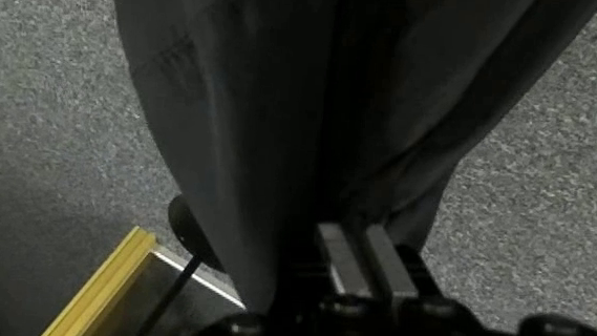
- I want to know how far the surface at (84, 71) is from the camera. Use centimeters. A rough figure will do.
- 198 cm.
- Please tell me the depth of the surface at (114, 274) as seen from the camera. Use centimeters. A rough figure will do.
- 231 cm.
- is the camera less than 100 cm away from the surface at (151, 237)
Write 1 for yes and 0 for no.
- 0
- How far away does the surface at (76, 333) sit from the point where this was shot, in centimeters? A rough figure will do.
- 213 cm.
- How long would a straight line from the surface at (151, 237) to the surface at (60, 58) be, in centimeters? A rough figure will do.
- 70 cm.
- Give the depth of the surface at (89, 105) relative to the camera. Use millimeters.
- 2074 mm.
